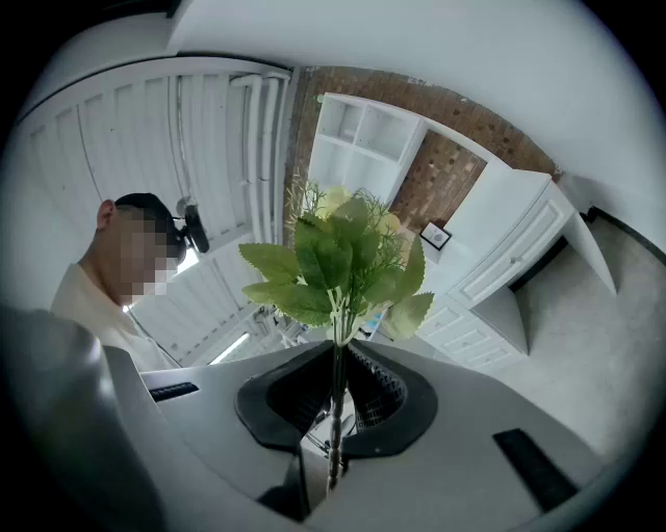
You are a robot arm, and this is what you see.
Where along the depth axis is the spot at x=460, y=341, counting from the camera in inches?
28.0
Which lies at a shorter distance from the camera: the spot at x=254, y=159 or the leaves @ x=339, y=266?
leaves @ x=339, y=266
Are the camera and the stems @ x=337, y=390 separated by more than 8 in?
no
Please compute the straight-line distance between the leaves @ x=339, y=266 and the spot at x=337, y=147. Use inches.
53.9
